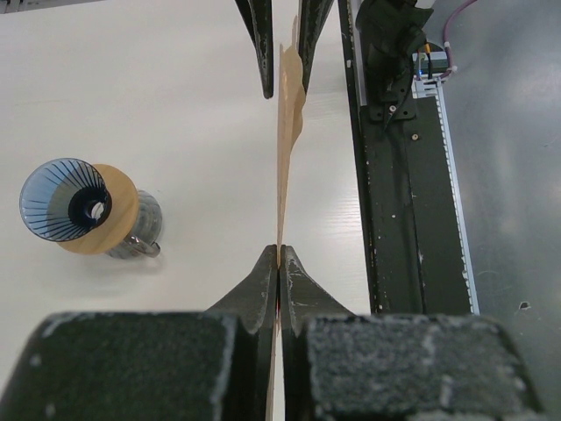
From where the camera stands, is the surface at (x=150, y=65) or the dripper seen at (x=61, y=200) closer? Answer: The dripper seen at (x=61, y=200) is closest.
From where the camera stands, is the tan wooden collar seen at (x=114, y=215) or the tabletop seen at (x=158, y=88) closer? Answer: The tan wooden collar is closest.
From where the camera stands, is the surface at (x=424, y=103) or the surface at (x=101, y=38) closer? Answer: The surface at (x=424, y=103) is closest.
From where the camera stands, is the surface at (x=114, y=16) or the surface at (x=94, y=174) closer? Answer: The surface at (x=94, y=174) is closest.
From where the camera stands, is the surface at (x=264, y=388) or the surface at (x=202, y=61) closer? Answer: The surface at (x=264, y=388) is closest.
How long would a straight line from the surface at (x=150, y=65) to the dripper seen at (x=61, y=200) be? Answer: About 32.0 centimeters.
